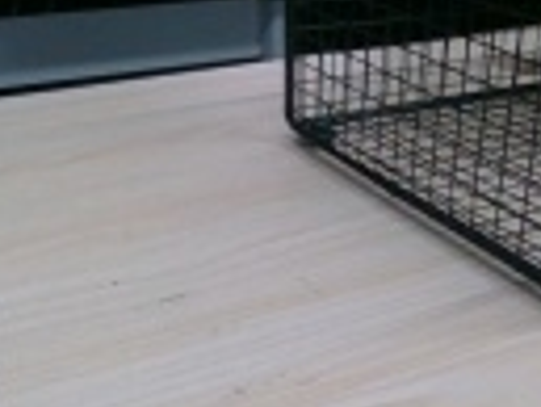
Depth estimate for point (236, 216), please. [inches]
=> About 14.6 inches.
what's the real distance point (379, 253) to point (291, 350)
[inches]
=> About 2.9 inches.
what depth is point (291, 350) at
[inches]
=> About 11.0 inches.
